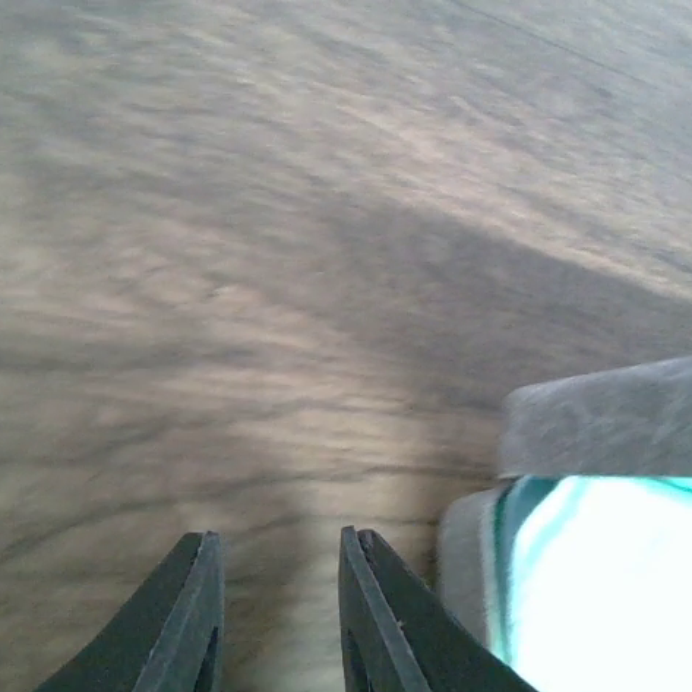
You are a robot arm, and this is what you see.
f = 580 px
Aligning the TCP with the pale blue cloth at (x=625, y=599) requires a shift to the right.
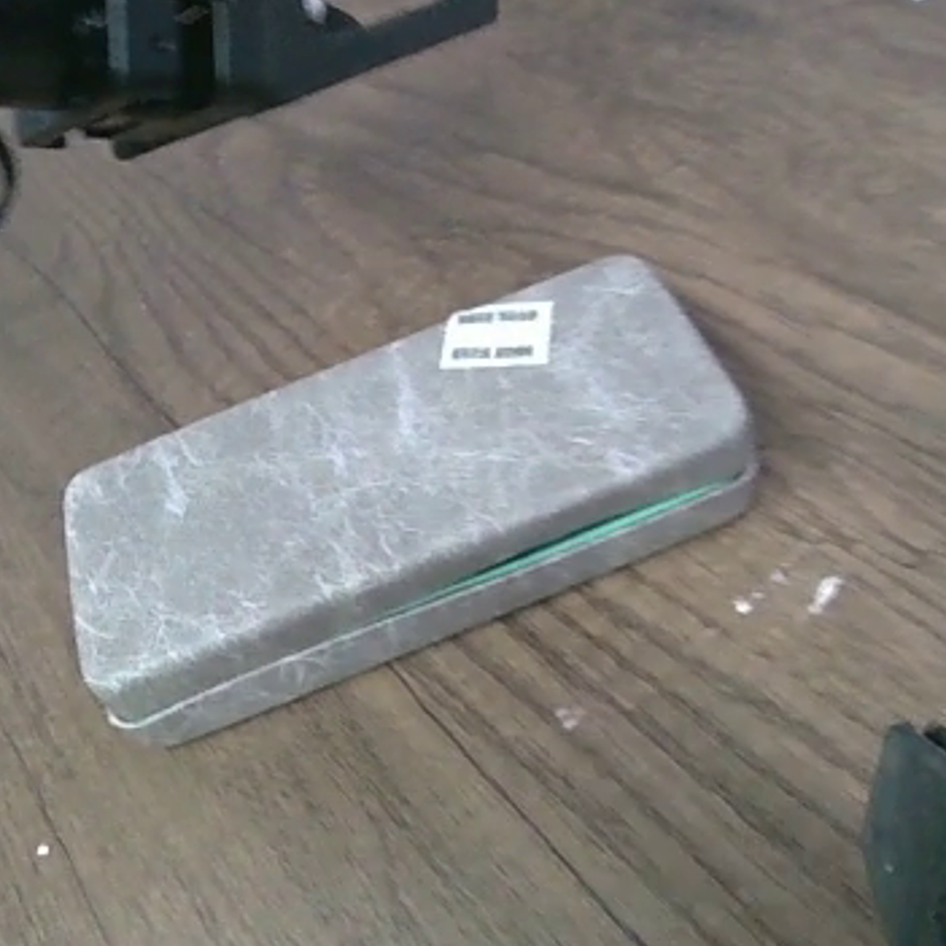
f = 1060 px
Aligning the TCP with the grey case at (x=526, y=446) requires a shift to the right.
